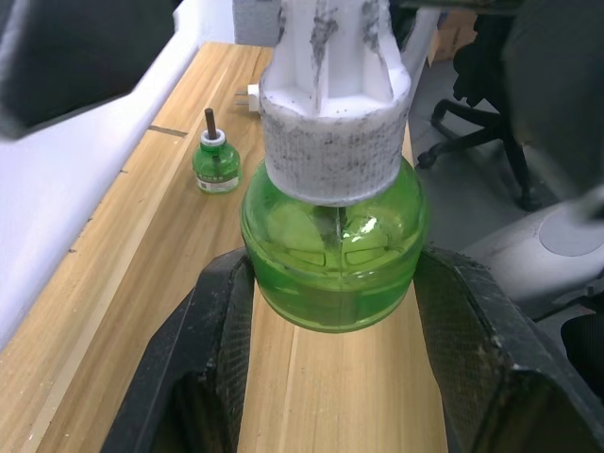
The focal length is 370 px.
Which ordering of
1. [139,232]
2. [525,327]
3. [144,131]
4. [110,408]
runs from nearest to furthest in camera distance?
[525,327] → [110,408] → [139,232] → [144,131]

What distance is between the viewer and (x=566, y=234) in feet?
1.107

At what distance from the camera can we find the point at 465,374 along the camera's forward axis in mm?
67

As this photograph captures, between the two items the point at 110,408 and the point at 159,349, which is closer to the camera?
the point at 159,349

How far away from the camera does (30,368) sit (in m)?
0.236

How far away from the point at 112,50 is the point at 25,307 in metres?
0.282

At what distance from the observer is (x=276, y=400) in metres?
0.224

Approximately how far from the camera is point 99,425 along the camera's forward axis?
21.5 centimetres

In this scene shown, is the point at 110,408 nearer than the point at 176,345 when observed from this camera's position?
No

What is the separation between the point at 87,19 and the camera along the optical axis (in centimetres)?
6.2

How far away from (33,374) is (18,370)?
1.1 centimetres

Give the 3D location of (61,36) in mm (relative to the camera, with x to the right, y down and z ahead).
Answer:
(-38, -30, 59)

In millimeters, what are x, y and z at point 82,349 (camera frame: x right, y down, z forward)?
(-145, 83, 245)

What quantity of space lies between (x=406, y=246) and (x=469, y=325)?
0.019 m

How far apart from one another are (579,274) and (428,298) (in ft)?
1.048

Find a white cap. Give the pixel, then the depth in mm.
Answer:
(332, 105), 56 mm

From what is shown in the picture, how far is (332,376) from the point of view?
235 mm

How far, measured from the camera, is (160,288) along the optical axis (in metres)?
0.277
